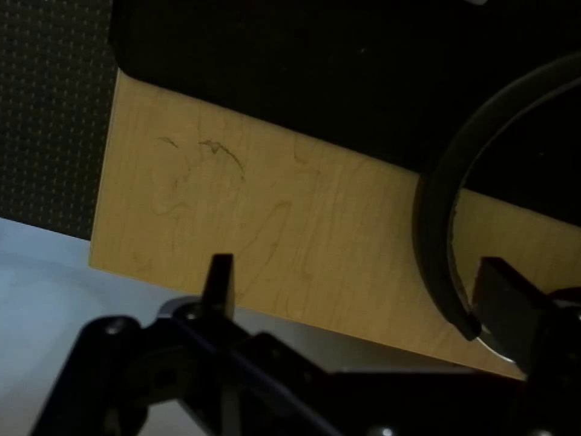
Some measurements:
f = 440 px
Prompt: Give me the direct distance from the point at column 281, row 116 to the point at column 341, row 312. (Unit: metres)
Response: Looks like 0.152 m.

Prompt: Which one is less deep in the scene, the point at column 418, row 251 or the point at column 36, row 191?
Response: Pretty sure it's the point at column 418, row 251.

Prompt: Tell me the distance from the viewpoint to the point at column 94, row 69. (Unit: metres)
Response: That's 1.032 m.

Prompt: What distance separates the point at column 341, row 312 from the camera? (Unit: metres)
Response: Looks like 0.337 m.

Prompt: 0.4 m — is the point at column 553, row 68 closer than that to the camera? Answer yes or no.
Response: Yes

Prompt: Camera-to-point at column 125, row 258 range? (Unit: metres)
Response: Its depth is about 0.327 m.

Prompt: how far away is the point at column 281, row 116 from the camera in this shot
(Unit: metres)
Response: 0.292 m or so.

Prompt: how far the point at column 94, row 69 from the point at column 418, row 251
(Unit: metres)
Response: Approximately 0.998 m.

